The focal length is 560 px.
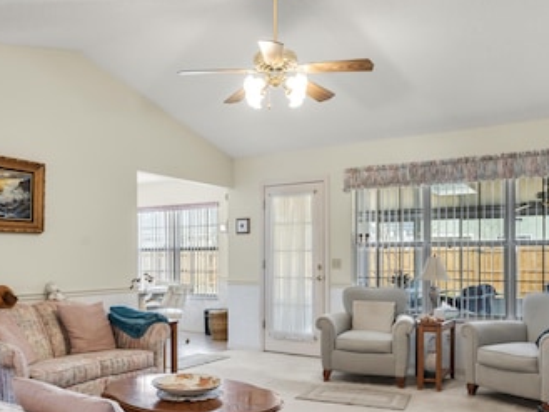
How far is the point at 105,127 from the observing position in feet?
17.5

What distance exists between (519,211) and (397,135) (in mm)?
1416

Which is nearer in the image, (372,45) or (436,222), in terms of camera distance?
(372,45)

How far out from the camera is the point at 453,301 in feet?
18.6

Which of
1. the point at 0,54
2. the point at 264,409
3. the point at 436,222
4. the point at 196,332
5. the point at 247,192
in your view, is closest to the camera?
the point at 264,409

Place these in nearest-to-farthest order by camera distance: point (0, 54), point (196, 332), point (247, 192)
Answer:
point (0, 54)
point (247, 192)
point (196, 332)

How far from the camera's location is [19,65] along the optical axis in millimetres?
4617

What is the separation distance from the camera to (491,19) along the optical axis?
4070mm

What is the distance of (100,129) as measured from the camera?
5300 millimetres

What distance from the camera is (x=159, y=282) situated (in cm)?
922

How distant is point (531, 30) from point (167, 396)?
3.50m

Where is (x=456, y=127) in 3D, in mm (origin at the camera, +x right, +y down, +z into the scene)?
(1780, -754, 5714)

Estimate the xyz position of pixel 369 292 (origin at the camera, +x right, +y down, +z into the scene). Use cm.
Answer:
(95, 89, 566)

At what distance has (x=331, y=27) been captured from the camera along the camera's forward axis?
428 cm

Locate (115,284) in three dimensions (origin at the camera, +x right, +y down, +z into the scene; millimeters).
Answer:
(-1551, 770, 5331)

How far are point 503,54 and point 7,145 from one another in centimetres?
397

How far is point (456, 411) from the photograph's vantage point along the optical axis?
423cm

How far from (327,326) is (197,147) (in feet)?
8.56

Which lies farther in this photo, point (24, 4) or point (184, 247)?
point (184, 247)

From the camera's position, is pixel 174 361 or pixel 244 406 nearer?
pixel 244 406

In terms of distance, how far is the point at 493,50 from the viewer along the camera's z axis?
4466 millimetres

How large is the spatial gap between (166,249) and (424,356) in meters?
5.31

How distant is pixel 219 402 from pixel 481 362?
8.66 ft
